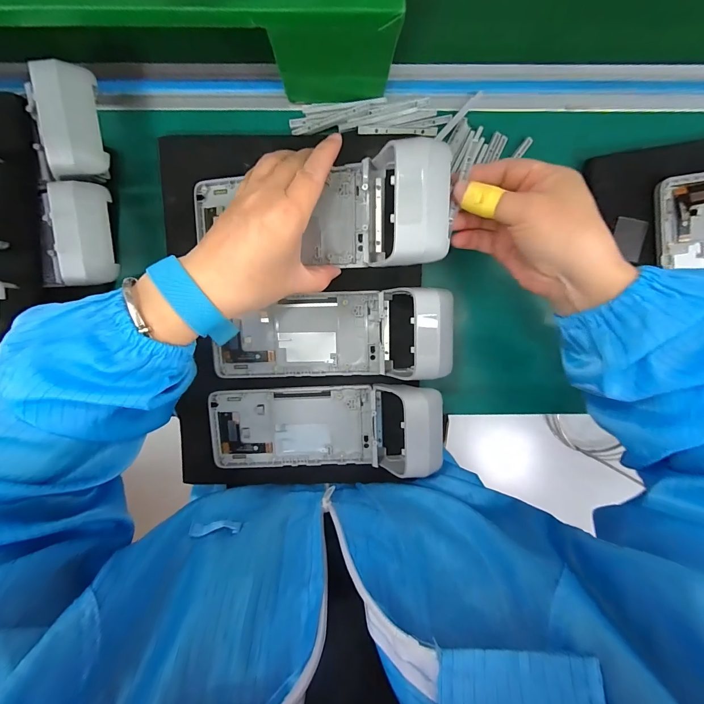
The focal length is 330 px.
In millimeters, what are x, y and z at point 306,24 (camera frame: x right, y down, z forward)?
(-30, -219, 223)

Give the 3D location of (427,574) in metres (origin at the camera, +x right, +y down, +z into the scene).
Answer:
(0.046, 0.135, 0.202)

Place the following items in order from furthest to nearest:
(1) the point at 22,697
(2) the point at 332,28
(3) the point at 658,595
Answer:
(2) the point at 332,28, (3) the point at 658,595, (1) the point at 22,697

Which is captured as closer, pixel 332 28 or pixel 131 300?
pixel 131 300

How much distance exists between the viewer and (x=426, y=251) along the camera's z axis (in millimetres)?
227

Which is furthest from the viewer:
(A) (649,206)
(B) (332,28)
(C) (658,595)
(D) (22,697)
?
(A) (649,206)

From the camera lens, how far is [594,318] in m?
0.217

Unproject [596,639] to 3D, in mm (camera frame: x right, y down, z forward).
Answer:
(116, 136, 157)

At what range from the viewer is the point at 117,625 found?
0.173 m

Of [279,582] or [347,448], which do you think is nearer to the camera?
[279,582]

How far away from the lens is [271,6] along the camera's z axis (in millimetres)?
215

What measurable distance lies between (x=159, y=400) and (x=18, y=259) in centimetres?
22.2

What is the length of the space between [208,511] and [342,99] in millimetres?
375

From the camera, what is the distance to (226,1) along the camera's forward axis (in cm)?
21.5

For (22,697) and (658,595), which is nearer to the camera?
(22,697)

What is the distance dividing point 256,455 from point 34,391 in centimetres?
19.8

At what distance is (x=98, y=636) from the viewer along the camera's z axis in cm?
16.3

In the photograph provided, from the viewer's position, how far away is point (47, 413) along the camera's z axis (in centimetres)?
18.7

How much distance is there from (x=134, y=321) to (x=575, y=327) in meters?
0.289

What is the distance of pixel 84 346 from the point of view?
18.9 centimetres

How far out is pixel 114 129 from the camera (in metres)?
0.307

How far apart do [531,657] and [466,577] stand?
0.052 m

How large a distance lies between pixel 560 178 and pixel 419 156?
0.099 m
